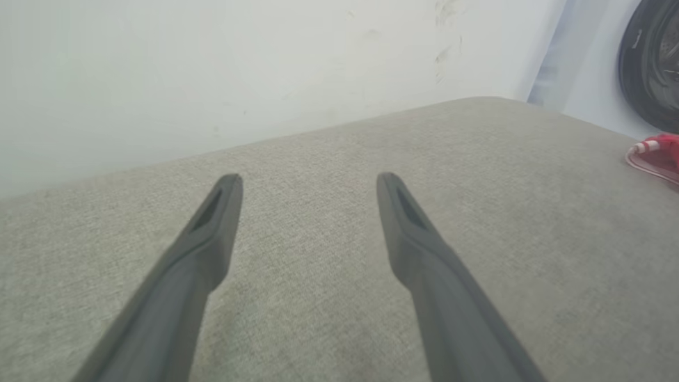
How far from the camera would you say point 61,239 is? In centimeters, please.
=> ~18.5 centimeters
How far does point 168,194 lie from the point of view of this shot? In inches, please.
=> ~9.1 inches
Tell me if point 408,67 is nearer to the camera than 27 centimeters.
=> Nope
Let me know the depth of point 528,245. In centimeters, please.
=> ~21.9 centimeters
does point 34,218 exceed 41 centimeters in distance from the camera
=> Nope
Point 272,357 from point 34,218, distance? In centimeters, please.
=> ~17.7 centimeters
